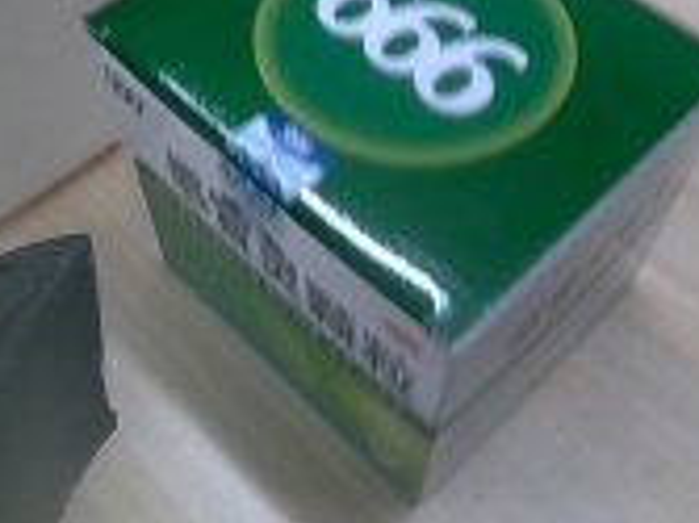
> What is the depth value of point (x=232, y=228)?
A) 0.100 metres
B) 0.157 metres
B
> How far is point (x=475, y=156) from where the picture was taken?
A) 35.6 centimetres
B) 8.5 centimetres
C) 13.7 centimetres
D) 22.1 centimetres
C
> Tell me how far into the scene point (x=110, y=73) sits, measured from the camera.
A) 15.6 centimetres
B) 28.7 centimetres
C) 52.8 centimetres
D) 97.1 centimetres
A
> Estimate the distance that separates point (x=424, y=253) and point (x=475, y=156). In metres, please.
0.019 metres.
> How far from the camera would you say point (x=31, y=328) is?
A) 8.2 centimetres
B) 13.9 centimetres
A
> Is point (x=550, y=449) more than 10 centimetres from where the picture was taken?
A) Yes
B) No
A
